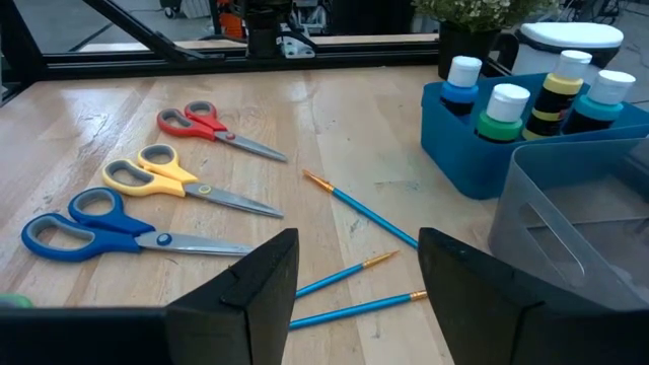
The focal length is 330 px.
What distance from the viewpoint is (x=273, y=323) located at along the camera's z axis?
0.07m

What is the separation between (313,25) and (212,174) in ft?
6.20

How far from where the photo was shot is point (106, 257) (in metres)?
0.26

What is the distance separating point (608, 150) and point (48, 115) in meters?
0.63

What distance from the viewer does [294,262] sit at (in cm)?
9.4

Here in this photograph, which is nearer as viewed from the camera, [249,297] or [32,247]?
[249,297]

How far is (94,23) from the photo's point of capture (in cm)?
317.1

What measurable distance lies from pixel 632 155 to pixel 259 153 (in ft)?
1.19

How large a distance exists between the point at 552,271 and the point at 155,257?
273mm

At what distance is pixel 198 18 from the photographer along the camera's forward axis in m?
2.73

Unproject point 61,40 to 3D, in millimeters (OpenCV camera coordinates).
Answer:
(-2298, -1261, 2824)

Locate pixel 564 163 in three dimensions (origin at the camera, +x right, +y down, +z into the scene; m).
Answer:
(0.206, -0.019, 0.282)

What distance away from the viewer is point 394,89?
501mm

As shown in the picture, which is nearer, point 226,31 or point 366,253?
point 366,253

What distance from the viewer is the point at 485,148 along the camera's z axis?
0.27 meters

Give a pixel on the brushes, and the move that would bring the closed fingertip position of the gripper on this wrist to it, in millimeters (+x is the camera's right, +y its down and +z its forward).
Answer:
(364, 210), offset (23, 3, 182)

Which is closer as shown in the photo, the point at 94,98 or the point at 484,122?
the point at 484,122

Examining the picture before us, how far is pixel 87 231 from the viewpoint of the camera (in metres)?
0.26
